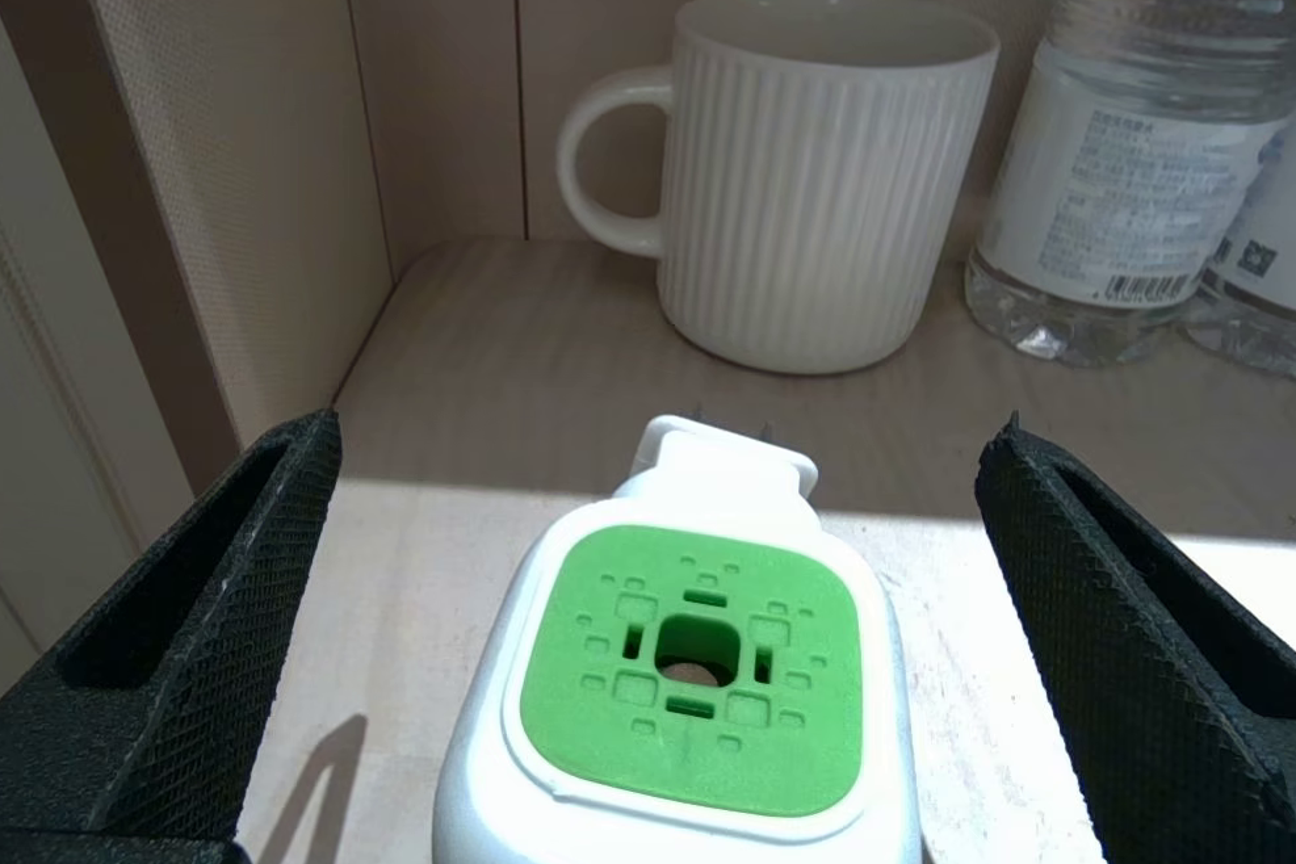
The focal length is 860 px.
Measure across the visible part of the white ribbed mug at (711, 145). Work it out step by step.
True size ≈ 12.0 cm
Endpoints: (574, 105), (949, 217)
Size in pixels = √((949 − 574)² + (217 − 105)²) = 391 px
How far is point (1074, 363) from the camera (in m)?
0.28
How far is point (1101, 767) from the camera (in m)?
0.09
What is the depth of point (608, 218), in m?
0.29
